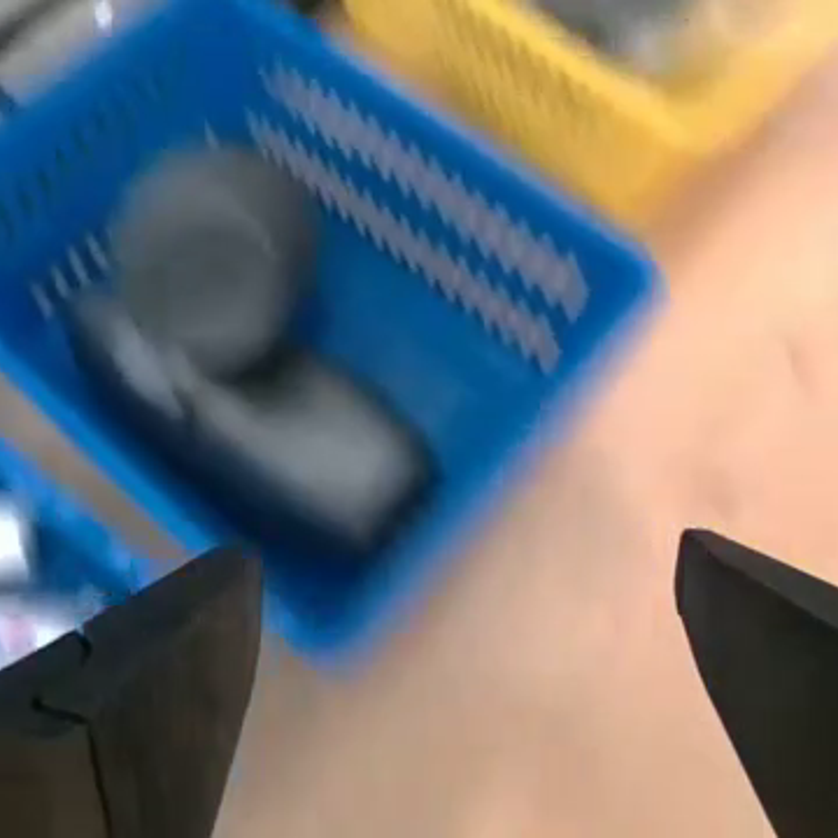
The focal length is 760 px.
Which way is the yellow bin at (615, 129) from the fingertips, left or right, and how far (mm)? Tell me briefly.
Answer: Estimate: 48 mm to the right.
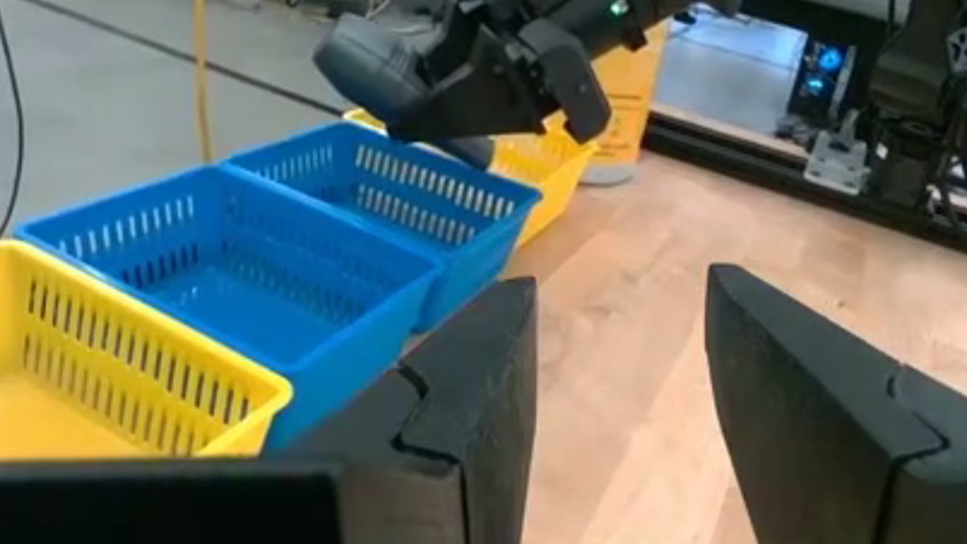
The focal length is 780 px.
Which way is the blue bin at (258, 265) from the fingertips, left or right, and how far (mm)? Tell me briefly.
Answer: Estimate: 167 mm to the left.
